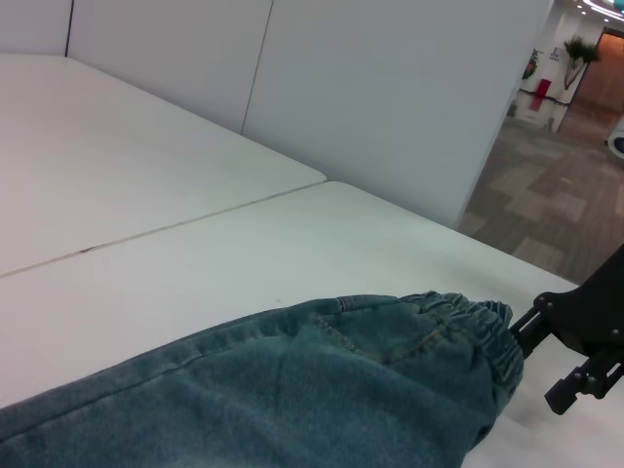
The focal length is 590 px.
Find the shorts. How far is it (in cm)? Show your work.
Pixel: (292, 389)
Opposite edges: (80, 379), (520, 379)
Span in pixels = 520 - 80 = 440 px
Actual span ≈ 30.1 cm
Distance = focal length * actual span / span in pixels = 590 * 30.1 / 440 = 40.4 cm
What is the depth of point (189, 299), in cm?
47.8
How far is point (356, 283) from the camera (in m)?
0.591
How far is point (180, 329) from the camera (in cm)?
43.8
